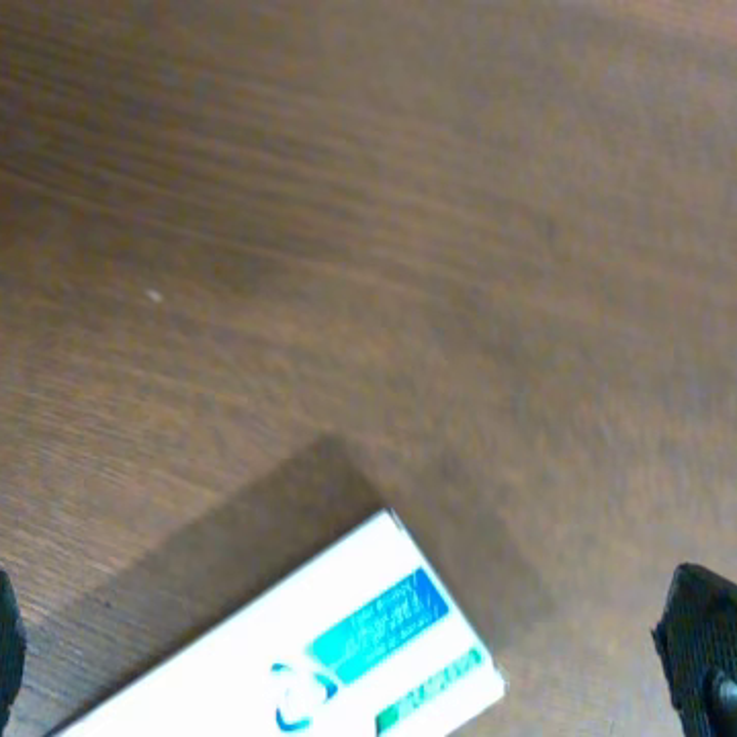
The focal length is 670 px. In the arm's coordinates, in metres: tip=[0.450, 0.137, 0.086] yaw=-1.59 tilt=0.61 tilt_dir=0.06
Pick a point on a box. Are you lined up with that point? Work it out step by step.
Box: at (349, 656)
Where the gripper would land if it went straight down: (359, 548)
Error right in the image ≈ -0.003 m
Error up in the image ≈ -0.026 m
Image right, in the arm's axes = (cos(yaw), sin(yaw)) = (cos(-1.59), sin(-1.59)) = (-0.019, -1.000)
Image up, in the arm's axes = (-sin(yaw), cos(yaw)) = (1.000, -0.019)
Move = error right · image right + error up · image up = -0.003 · (-0.019, -1.000) + (-0.026) · (1.000, -0.019) = (-0.026, 0.003) m
Target = tip + move = (0.450, 0.137) + (-0.026, 0.003) = (0.424, 0.140) m
Distance to move = √((-0.026)² + 0.003²) = 0.026 m
Lined up (within 0.02 m)? 0.026 ≥ 0.02, so no
